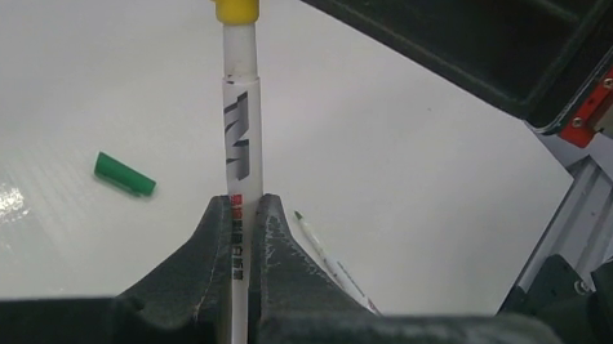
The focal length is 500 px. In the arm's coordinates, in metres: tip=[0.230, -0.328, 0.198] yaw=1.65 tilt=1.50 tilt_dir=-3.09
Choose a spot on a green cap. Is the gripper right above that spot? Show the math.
Green cap: pixel (124, 174)
Where the gripper would land: (248, 207)
Offset right in the image: about -0.016 m
Offset up in the image: about 0.102 m
Image right, in the arm's axes = (cos(yaw), sin(yaw)) = (cos(1.65), sin(1.65)) = (-0.079, 0.997)
Image up, in the arm's axes = (-sin(yaw), cos(yaw)) = (-0.997, -0.079)
Move = offset right * image right + offset up * image up = -0.016 * (-0.079, 0.997) + 0.102 * (-0.997, -0.079) = (-0.100, -0.024) m
Goal = tip + move = (0.230, -0.328) + (-0.100, -0.024) = (0.130, -0.352) m
Distance to move = sqrt((-0.100)^2 + (-0.024)^2) = 0.103 m
Lined up (within 0.02 m)? 0.103 >= 0.02, so no
